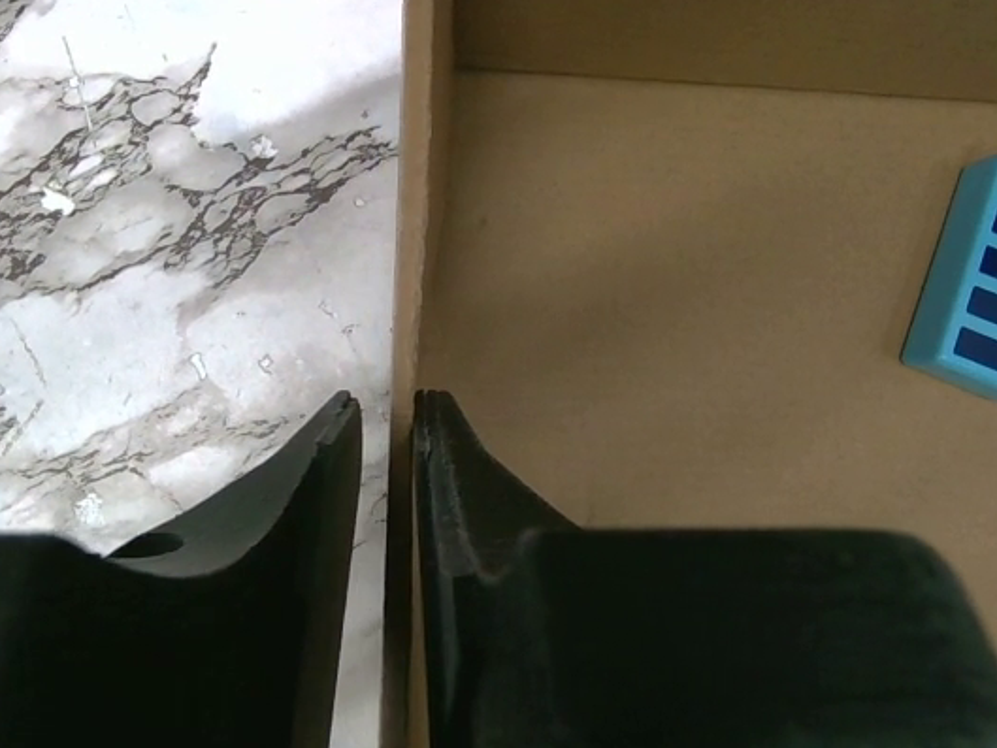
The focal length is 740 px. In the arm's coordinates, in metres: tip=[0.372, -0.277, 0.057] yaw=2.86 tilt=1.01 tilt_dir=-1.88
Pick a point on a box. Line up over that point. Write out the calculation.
Box: pixel (707, 80)
Where the gripper would land: (388, 409)
Error right in the picture ~ 0.083 m
Error up in the picture ~ 0.084 m
Picture right, in the arm's axes = (cos(yaw), sin(yaw)) = (cos(2.86), sin(2.86)) = (-0.961, 0.278)
Picture up, in the arm's axes = (-sin(yaw), cos(yaw)) = (-0.278, -0.961)
Move = error right * picture right + error up * picture up = 0.083 * (-0.961, 0.278) + 0.084 * (-0.278, -0.961) = (-0.103, -0.058) m
Target = tip + move = (0.372, -0.277) + (-0.103, -0.058) = (0.269, -0.335) m
Distance to move = sqrt((-0.103)**2 + (-0.058)**2) = 0.118 m
Lined up already (within 0.02 m)? 0.118 >= 0.02, so no
